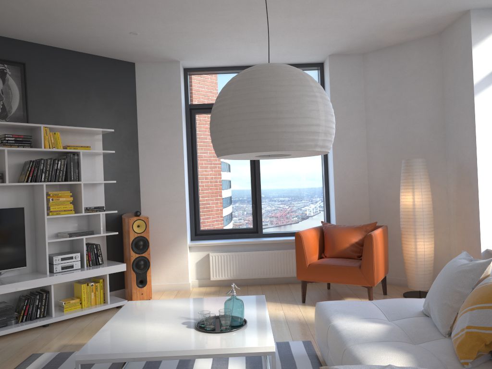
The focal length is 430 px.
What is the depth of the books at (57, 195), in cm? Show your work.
Edge pixels: (46, 195), (72, 194)
Actual size ≈ 28.3 cm
Size in the image = √((72 - 46)² + (195 - 194)²) = 26 px
Depth = focal length × actual size / size in the image = 430 × 28.3 / 26 = 468.0 cm
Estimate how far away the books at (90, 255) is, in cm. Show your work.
Edge pixels: (88, 244), (93, 266)
Actual size ≈ 25.4 cm
Size in the image = √((93 - 88)² + (266 - 244)²) = 23 px
Depth = focal length × actual size / size in the image = 430 × 25.4 / 23 = 474.9 cm
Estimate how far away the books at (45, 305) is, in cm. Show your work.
Edge pixels: (42, 288), (44, 317)
Actual size ≈ 29.6 cm
Size in the image = √((44 - 42)² + (317 - 288)²) = 29 px
Depth = focal length × actual size / size in the image = 430 × 29.6 / 29 = 438.9 cm
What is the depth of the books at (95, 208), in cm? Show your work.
Edge pixels: (84, 208), (104, 208)
Actual size ≈ 23.4 cm
Size in the image = 104 - 84 = 20 px
Depth = focal length × actual size / size in the image = 430 × 23.4 / 20 = 503.1 cm
